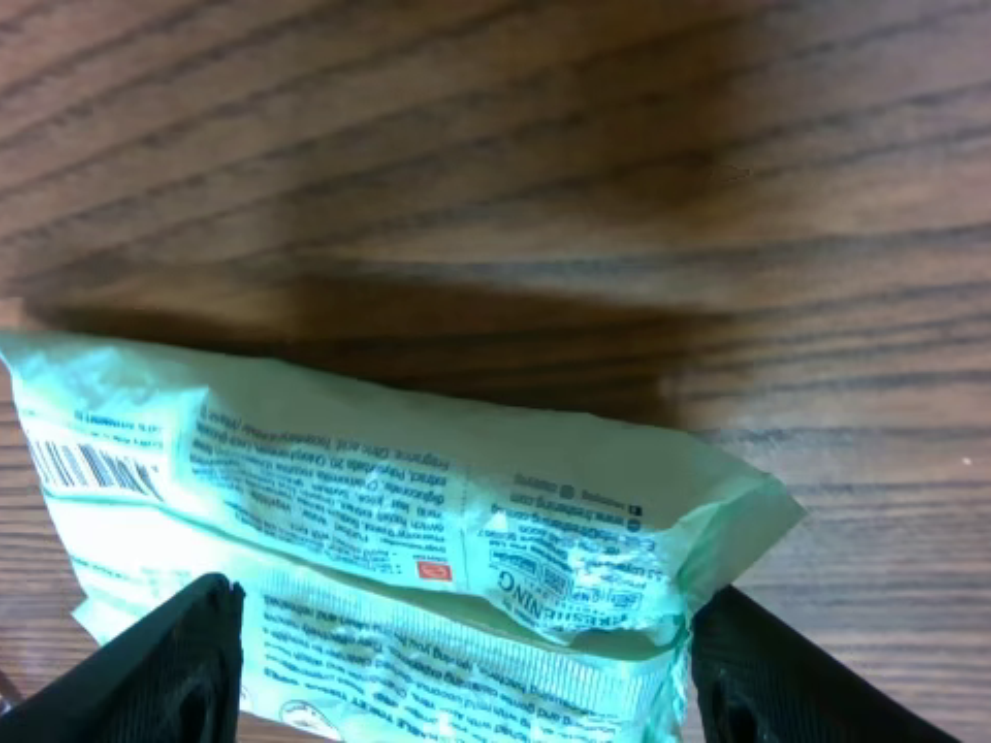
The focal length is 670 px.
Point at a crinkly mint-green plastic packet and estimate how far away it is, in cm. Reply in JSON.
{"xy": [579, 517], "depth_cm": 8.4}
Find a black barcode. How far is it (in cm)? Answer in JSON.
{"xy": [73, 465], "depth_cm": 10.9}
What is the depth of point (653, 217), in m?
0.092
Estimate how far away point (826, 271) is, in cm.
9.1
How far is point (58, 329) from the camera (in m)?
0.120
